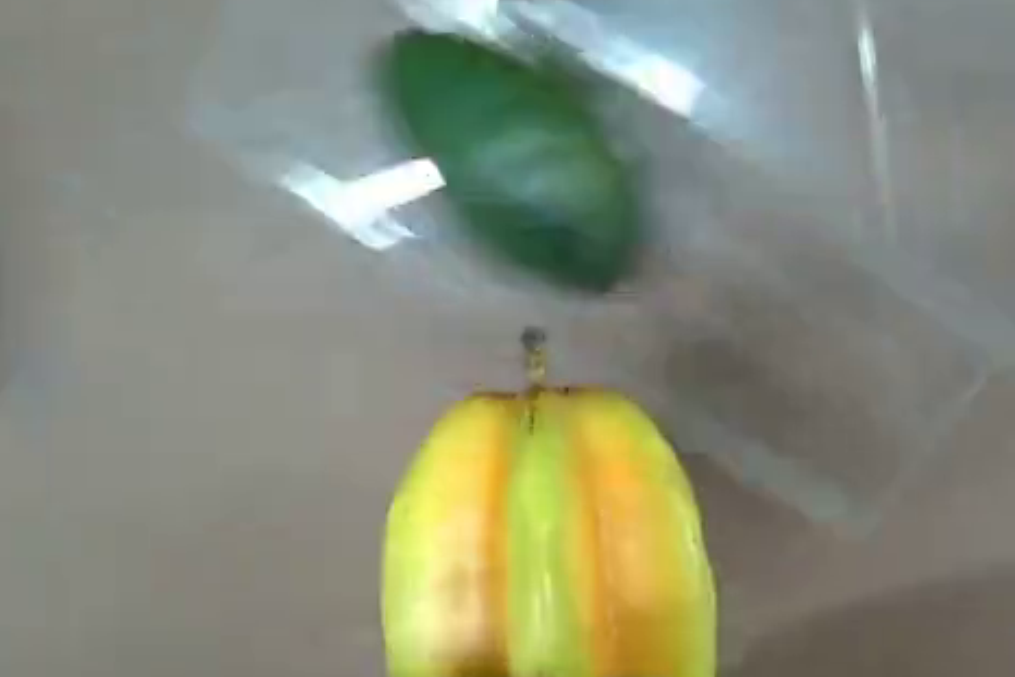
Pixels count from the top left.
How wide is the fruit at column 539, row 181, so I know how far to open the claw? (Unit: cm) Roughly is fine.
approx. 5 cm
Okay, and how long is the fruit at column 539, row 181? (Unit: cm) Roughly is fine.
approx. 9 cm
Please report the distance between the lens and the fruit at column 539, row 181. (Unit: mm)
approx. 231 mm
